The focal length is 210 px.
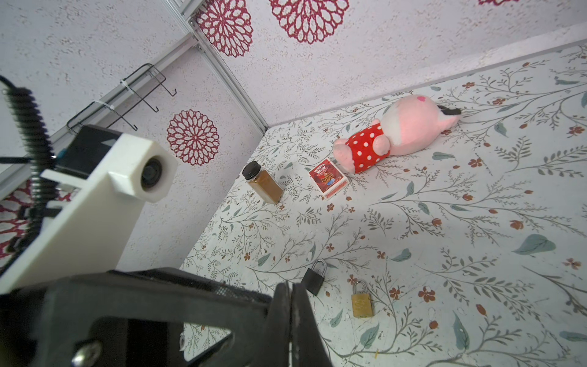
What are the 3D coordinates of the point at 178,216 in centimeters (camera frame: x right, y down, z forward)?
(-35.1, 11.1, 63.6)

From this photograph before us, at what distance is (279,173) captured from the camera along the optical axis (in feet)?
1.899

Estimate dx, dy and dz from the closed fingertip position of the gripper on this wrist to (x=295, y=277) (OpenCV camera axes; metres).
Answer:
(0.008, 0.110, 0.262)

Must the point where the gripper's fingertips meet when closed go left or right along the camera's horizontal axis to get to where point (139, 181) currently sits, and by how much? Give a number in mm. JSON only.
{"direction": "left", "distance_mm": 81}

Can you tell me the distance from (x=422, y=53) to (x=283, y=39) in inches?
14.16

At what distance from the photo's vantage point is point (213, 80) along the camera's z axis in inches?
28.73

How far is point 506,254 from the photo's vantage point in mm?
231

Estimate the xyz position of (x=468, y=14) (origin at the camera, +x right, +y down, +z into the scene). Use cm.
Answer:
(34.7, -30.2, 40.3)

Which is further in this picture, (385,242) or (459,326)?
(385,242)

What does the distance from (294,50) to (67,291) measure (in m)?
0.653

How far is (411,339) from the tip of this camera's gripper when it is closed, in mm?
226

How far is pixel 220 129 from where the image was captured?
2.463ft

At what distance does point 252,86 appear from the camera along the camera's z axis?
0.753 m

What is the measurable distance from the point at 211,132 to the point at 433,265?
70.3 centimetres

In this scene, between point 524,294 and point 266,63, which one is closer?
point 524,294

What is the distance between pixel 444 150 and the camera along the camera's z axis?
0.350 m

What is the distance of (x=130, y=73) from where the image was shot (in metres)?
0.544

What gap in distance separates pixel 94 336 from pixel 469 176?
408 mm

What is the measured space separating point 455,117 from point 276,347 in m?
0.385

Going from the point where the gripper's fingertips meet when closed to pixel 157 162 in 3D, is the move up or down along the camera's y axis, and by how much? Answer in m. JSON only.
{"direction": "up", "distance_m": 0.060}

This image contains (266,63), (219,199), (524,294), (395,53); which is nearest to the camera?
(524,294)

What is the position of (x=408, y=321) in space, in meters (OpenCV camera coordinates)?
(0.137, 0.157, 0.241)

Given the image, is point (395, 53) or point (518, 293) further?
point (395, 53)

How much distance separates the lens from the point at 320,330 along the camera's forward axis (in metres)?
0.285

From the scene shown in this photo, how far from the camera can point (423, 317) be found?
0.237m

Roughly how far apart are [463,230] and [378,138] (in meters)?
0.164

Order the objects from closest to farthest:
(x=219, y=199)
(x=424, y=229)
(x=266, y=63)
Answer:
1. (x=424, y=229)
2. (x=266, y=63)
3. (x=219, y=199)
